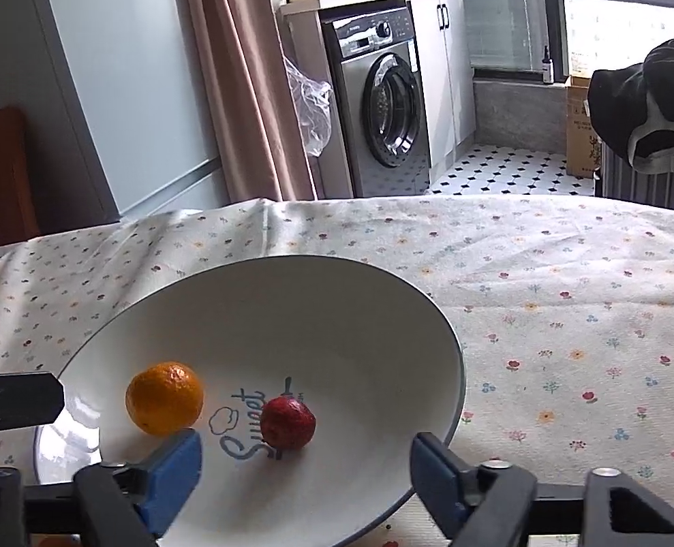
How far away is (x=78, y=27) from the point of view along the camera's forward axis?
2.681 ft

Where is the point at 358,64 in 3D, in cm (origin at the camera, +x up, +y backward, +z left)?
(70.4, -161.0, -8.0)

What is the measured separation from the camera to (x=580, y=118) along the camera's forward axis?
6.741ft

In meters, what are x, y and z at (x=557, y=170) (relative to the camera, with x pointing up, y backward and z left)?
(0.511, -2.271, -1.066)

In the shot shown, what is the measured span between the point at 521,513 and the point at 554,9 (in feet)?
9.040

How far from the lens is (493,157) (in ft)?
8.225

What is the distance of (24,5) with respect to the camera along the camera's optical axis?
77.7 cm

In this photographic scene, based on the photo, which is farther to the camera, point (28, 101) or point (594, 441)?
point (28, 101)

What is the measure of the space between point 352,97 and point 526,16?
1.416 meters

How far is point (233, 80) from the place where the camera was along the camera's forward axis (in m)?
1.138

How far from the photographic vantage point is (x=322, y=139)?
60.66 inches

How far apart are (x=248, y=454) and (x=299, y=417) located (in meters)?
0.034

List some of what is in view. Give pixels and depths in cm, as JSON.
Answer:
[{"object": "bowl", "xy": [357, 304], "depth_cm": 27.8}, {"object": "table", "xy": [595, 358], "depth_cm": 24.7}]

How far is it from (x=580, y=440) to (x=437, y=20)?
7.431 feet

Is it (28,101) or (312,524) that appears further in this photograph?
(28,101)

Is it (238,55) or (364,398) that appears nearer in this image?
(364,398)

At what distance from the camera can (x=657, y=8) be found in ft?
6.206

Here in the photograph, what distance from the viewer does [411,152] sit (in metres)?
2.009
